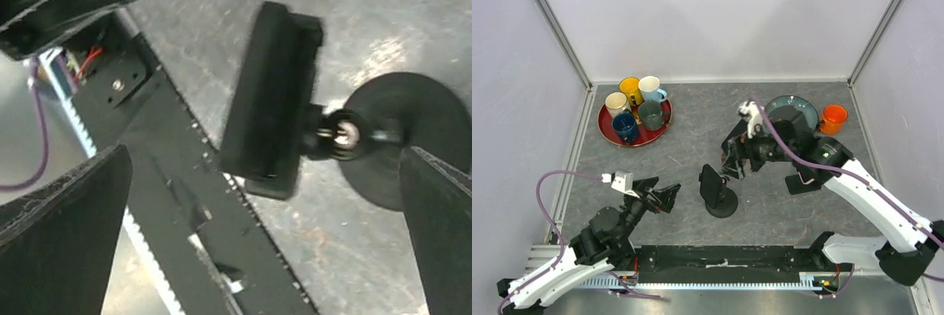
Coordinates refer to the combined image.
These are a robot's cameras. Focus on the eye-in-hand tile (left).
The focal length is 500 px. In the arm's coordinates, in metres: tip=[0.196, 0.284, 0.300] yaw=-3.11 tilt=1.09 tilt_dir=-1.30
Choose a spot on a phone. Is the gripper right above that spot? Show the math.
Phone: at (272, 101)
Spot straight below the gripper: (411, 169)
Offset right in the image ≈ -0.020 m
Offset up in the image ≈ 0.026 m
Image right, in the arm's axes = (cos(yaw), sin(yaw)) = (cos(-3.11), sin(-3.11)) = (-1.000, -0.032)
Image up, in the arm's axes = (-sin(yaw), cos(yaw)) = (0.032, -1.000)
Move = offset right × image right + offset up × image up = -0.020 × (-1.000, -0.032) + 0.026 × (0.032, -1.000) = (0.021, -0.025) m
Goal = tip + move = (0.196, 0.284) + (0.021, -0.025) = (0.217, 0.259) m
Length of the move = √(0.021² + (-0.025)²) = 0.033 m
Lined up (within 0.02 m)? 0.033 ≥ 0.02, so no
